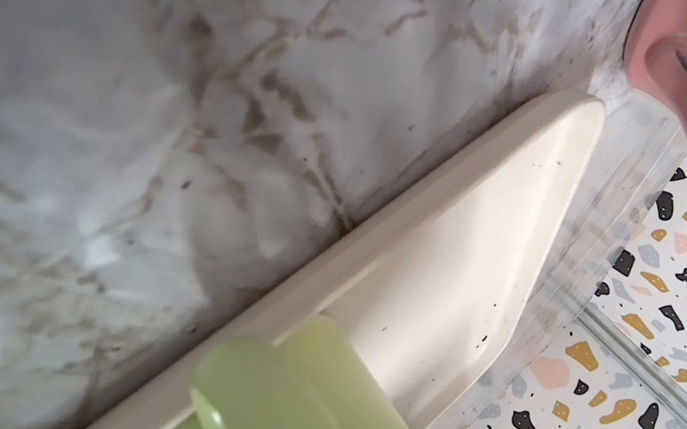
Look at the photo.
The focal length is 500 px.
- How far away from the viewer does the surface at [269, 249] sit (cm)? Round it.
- Roughly 12 centimeters
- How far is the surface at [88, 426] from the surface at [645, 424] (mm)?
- Roughly 889 millimeters
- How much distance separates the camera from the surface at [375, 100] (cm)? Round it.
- Roughly 11 centimeters
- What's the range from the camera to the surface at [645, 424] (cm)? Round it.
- Roughly 77 centimeters
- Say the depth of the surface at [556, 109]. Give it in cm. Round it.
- Roughly 14 centimeters
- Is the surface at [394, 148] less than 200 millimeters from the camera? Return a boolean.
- True
